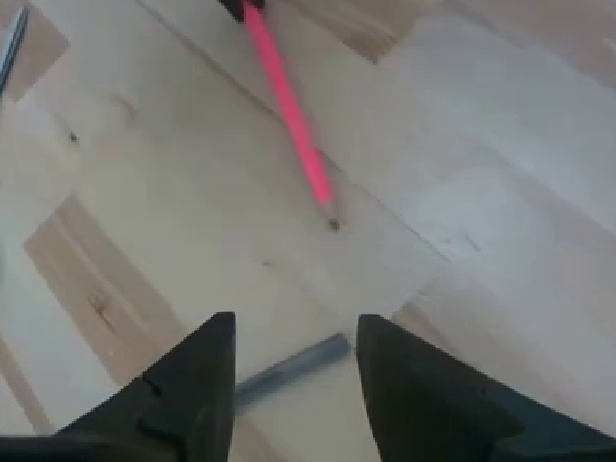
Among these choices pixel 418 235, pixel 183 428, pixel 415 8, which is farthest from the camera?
pixel 415 8

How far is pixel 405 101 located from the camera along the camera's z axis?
0.728 ft

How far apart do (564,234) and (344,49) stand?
119 mm

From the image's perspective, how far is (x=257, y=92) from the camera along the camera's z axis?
0.24 meters

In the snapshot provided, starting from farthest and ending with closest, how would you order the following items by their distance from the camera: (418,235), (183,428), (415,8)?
1. (415,8)
2. (418,235)
3. (183,428)

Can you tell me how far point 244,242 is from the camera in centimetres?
22.0

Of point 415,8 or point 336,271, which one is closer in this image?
point 336,271

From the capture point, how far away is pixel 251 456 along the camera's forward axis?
0.19 meters

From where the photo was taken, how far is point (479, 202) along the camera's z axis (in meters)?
0.20

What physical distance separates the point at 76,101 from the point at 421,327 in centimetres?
20.7

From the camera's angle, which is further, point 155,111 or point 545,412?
point 155,111

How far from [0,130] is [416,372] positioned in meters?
0.28

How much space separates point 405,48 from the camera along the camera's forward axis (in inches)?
9.02

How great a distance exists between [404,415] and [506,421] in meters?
0.02

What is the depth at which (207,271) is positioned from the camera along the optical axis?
0.22 m

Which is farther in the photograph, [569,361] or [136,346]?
[136,346]

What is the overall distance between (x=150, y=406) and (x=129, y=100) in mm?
223

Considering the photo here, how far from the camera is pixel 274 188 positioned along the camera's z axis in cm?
22.4

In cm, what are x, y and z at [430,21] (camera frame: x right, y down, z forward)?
(5.2, -9.0, 23.0)

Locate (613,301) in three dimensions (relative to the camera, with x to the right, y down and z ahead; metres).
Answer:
(0.102, 0.024, 0.184)

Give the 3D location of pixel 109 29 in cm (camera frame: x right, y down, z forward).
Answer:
(-10.8, -11.0, 27.2)

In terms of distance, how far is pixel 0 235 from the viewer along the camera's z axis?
0.25m

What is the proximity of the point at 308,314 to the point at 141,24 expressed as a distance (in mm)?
180
